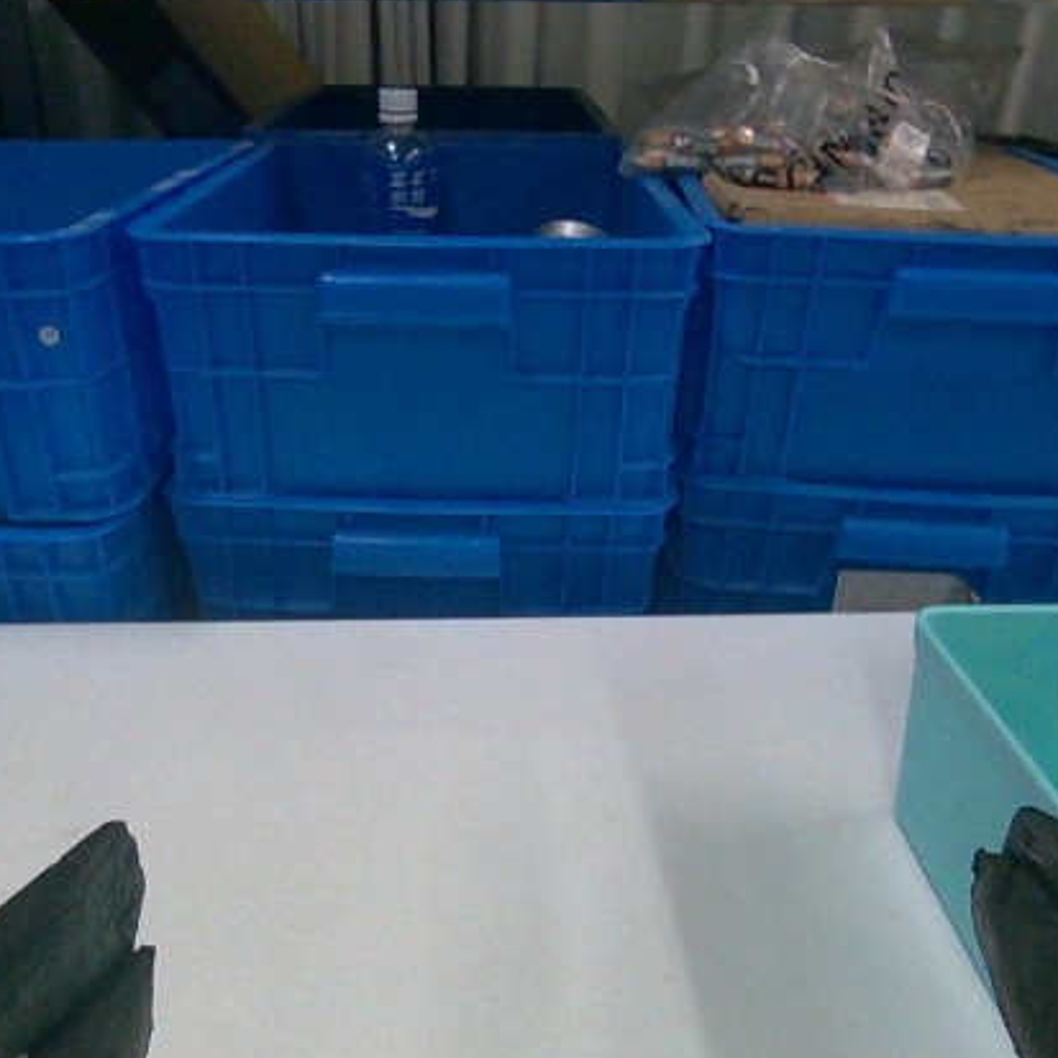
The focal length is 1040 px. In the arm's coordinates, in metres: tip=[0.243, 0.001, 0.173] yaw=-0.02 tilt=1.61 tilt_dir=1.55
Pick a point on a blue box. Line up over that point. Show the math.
Blue box: pixel (946, 733)
Going straight down, the gripper lands: below the image
Error right in the image ≈ 0.172 m
Error up in the image ≈ 0.248 m
Image right, in the arm's axes = (cos(yaw), sin(yaw)) = (cos(-0.02), sin(-0.02)) = (1.000, -0.020)
Image up, in the arm's axes = (-sin(yaw), cos(yaw)) = (0.020, 1.000)
Move = error right × image right + error up × image up = 0.172 × (1.000, -0.020) + 0.248 × (0.020, 1.000) = (0.177, 0.245) m
Goal = tip + move = (0.243, 0.001) + (0.177, 0.245) = (0.420, 0.246) m
Length of the move = √(0.177² + 0.245²) = 0.302 m
Lined up before the move (within 0.02 m)? 0.302 ≥ 0.02, so no
